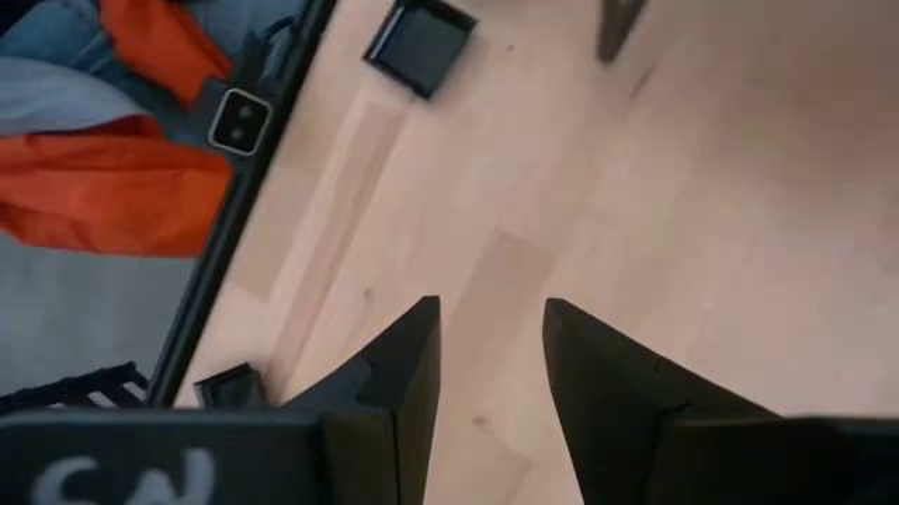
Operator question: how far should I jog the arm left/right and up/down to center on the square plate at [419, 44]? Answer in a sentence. To aim the arm at the square plate at [419, 44], jog it 3.0 centimetres left and 7.8 centimetres up.
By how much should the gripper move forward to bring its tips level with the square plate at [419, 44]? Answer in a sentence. In the gripper's forward direction, the gap from the tips to the square plate at [419, 44] measures 25.3 centimetres.
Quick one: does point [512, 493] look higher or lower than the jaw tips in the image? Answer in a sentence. In the image, point [512, 493] appears lower than the jaw tips.
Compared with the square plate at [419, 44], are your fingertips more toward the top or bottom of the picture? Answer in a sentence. The fingertips are closer to the bottom edge than the square plate at [419, 44].
